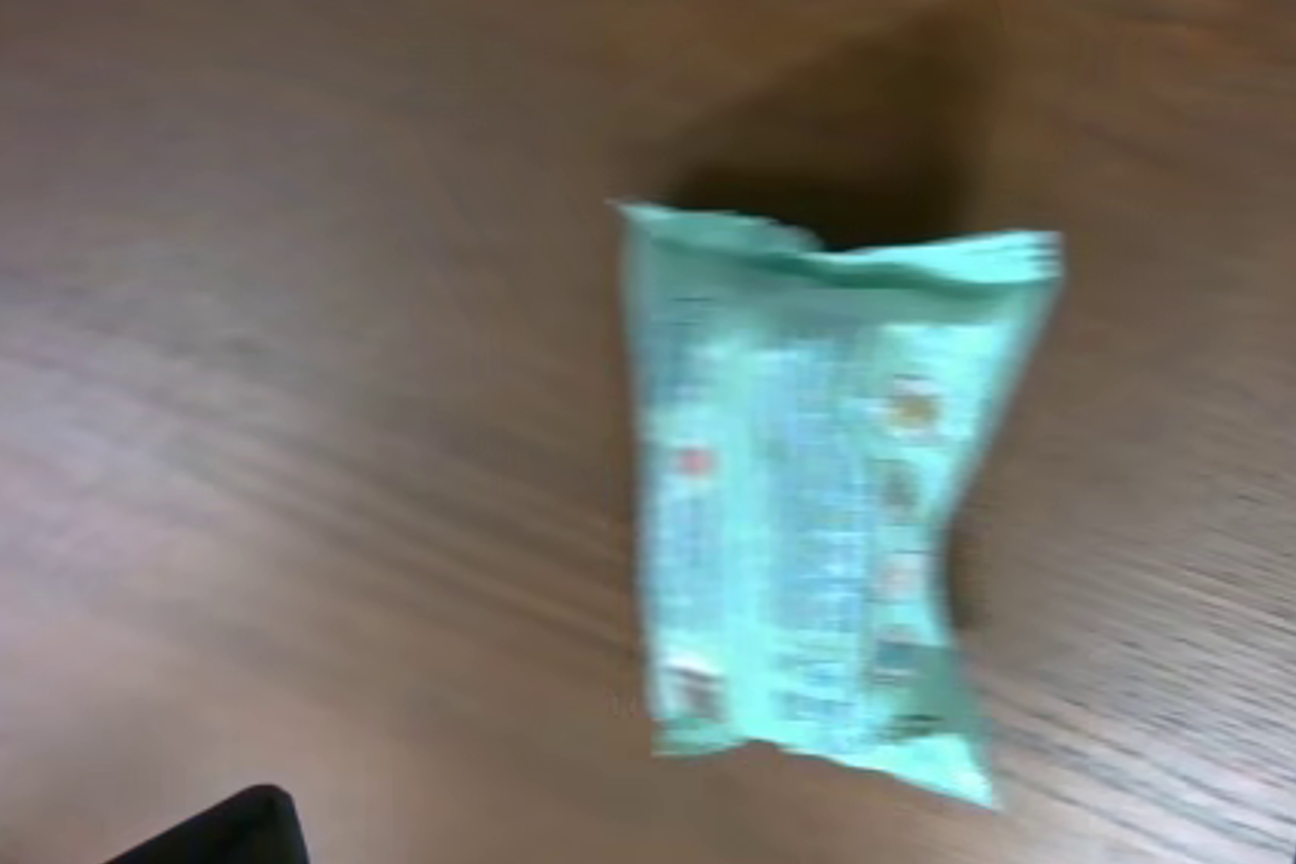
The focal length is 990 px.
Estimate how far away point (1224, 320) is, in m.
0.186
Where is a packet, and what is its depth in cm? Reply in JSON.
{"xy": [829, 360], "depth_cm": 16.7}
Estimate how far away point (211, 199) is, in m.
0.219
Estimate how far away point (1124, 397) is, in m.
0.196
